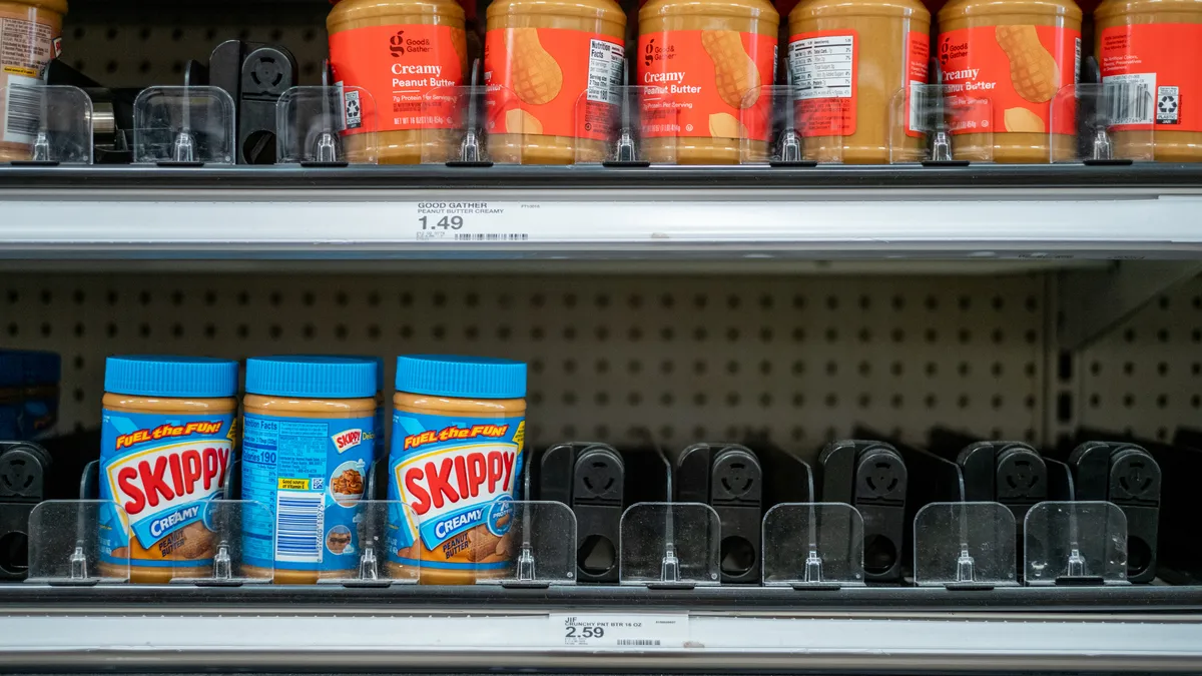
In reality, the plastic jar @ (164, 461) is 0.075 m wide.
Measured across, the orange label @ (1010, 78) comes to 0.075 m.
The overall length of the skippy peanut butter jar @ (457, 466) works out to 0.131 m.
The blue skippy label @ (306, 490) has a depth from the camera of 0.799 m.
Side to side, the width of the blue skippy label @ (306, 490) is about 0.070 m.
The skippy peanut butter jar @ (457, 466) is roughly 0.075 m across.
